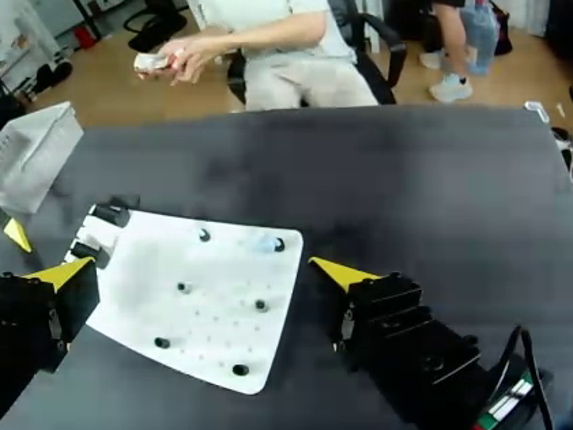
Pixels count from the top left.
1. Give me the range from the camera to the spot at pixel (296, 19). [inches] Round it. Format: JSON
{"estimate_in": 21}
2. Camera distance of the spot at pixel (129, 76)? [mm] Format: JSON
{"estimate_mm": 2176}
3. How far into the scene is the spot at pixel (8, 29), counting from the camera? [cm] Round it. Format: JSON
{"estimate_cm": 201}
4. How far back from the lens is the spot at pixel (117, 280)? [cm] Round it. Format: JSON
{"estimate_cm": 28}
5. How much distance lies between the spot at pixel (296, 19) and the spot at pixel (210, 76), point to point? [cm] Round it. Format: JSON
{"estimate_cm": 154}
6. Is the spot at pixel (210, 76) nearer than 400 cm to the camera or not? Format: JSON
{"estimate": true}
